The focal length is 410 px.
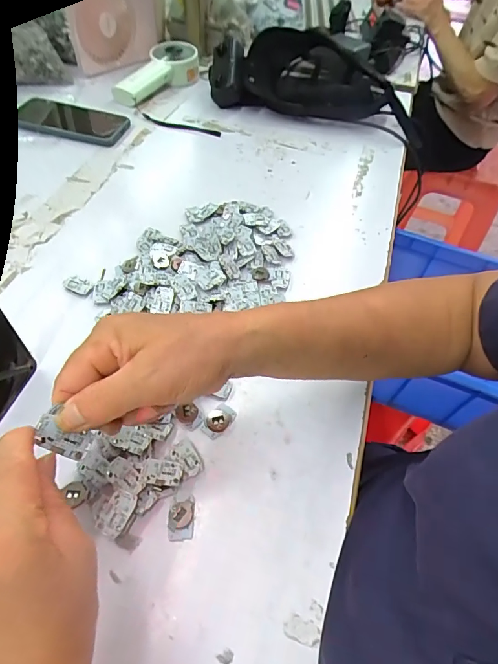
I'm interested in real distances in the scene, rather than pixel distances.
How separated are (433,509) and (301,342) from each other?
118 mm

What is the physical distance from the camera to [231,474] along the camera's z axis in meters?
0.314

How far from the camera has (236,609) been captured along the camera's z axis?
263mm

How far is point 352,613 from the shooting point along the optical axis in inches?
9.29

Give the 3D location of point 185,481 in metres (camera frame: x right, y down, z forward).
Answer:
(-0.048, 0.112, 0.307)

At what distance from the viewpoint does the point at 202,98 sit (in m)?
0.658

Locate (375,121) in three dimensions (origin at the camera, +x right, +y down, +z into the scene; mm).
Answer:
(198, -329, 636)

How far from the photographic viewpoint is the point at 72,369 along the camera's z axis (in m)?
0.231

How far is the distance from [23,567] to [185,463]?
16.1 cm

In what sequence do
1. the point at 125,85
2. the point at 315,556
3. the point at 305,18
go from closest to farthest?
the point at 315,556
the point at 125,85
the point at 305,18

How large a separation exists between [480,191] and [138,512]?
130.1cm

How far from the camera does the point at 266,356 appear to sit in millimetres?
261

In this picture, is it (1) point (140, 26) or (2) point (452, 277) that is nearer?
(2) point (452, 277)

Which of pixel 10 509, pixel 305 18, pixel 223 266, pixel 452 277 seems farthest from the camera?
pixel 305 18

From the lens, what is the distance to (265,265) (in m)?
0.441

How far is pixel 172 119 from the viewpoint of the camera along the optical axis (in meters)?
0.624

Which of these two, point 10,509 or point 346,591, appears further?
point 346,591

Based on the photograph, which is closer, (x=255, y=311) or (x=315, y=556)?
(x=255, y=311)

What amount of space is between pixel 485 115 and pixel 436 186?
21.1cm

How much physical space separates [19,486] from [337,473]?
0.745 feet

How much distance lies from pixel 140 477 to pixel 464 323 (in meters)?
0.265

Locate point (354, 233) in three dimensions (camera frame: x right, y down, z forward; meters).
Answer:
(0.129, -0.121, 0.498)

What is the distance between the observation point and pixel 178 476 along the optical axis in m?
0.302
